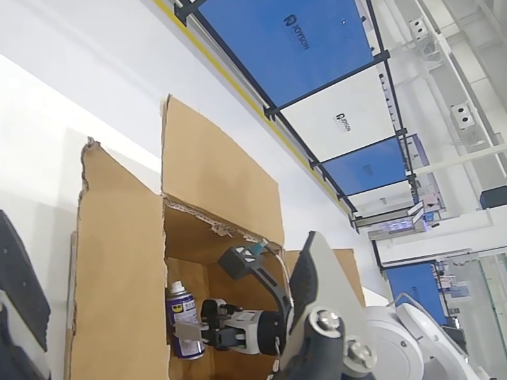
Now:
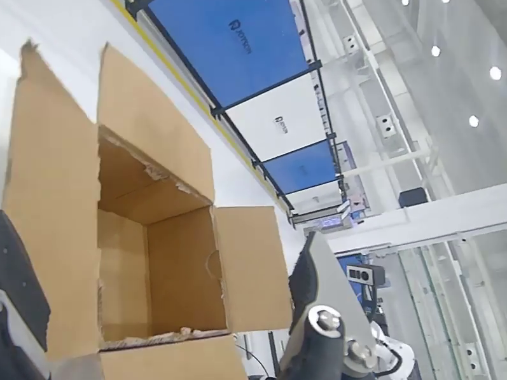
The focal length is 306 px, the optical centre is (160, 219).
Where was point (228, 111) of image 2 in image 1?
[283, 111]
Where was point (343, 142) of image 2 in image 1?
[413, 134]
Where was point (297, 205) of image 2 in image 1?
[361, 207]
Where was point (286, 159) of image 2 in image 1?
[349, 159]
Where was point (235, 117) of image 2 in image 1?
[290, 116]
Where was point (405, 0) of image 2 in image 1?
out of view
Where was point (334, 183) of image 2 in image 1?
[404, 183]
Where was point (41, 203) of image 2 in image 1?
[91, 324]
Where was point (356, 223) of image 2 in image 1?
[430, 227]
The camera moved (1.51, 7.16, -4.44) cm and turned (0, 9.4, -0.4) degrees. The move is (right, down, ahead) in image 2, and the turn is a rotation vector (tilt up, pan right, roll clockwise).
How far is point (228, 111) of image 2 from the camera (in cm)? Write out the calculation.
Match in image 1: (283, 111)
Lens distortion: small
Without the rotation = (283, 111) rotated by (0, -9.4, 0.4) degrees = (229, 117)
Disparity in y = 117 - 111 = 6 px, too small to triangulate
Depth by eye ≈ 335.6 cm
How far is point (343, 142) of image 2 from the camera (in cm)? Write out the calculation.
Match in image 1: (413, 134)
Lens distortion: too large to triangulate
Depth by eye ≈ 531.1 cm
